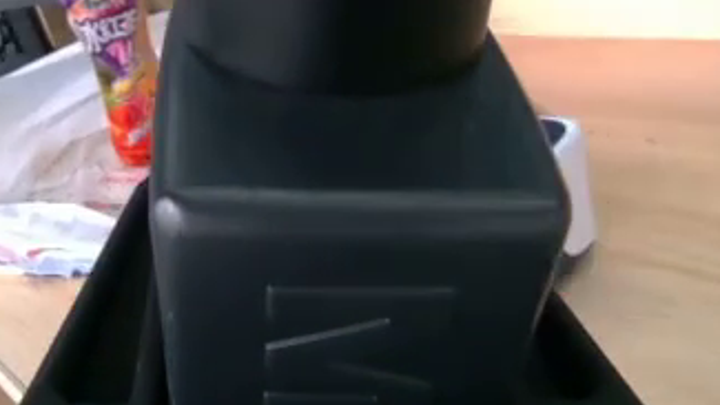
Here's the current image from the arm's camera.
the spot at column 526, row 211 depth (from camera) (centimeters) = 6.4
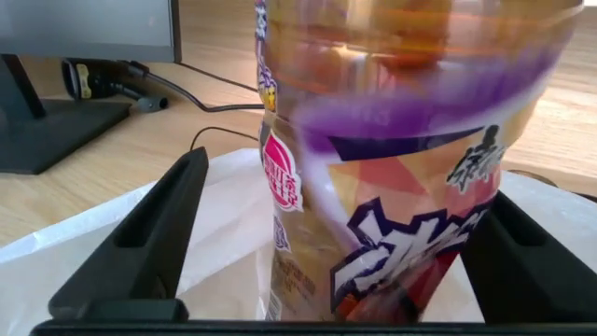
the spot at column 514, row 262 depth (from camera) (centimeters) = 7.5
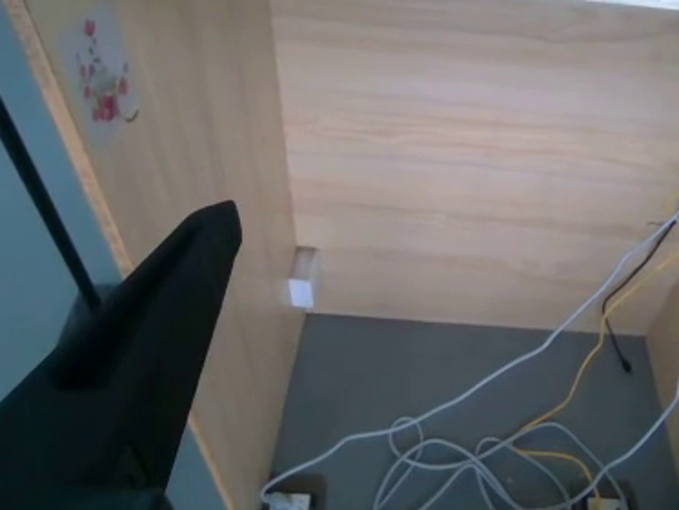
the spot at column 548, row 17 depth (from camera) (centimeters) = 76.1
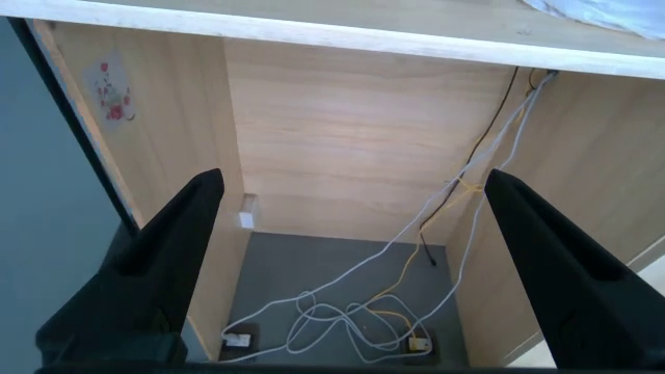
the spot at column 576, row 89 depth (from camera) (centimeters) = 69.8
